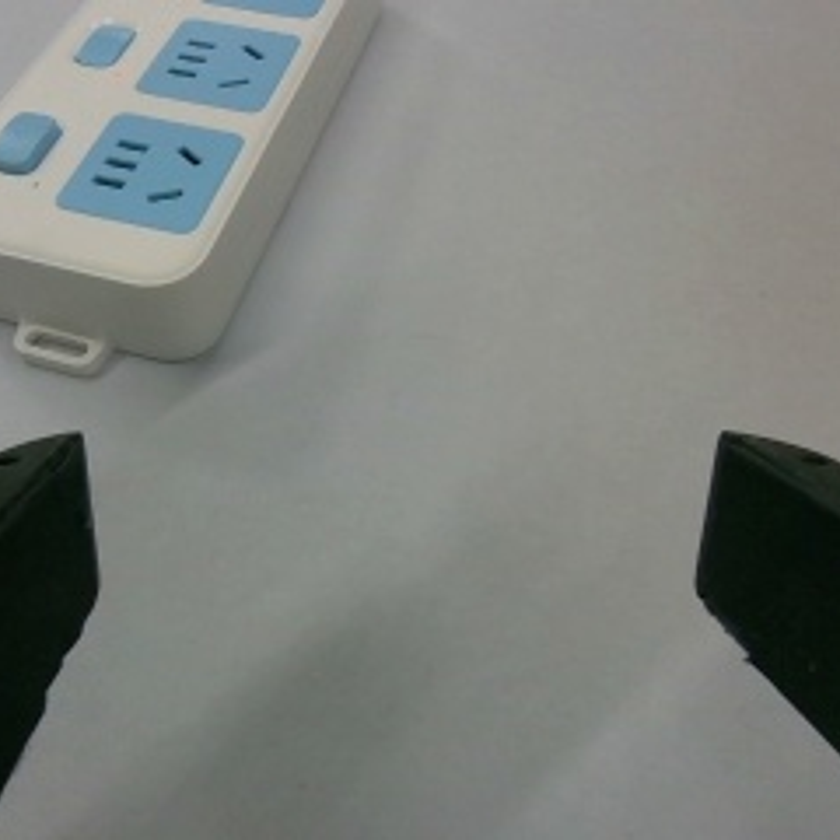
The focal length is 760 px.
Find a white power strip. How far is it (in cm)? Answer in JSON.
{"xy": [99, 211], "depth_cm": 16.6}
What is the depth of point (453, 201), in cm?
20.9
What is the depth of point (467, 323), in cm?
18.5
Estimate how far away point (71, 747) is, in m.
0.135
